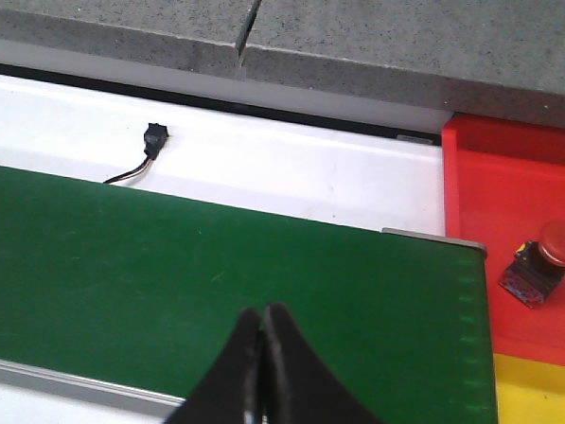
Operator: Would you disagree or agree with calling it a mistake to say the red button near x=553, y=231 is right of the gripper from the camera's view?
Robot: disagree
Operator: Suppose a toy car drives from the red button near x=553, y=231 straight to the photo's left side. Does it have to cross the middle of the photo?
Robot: yes
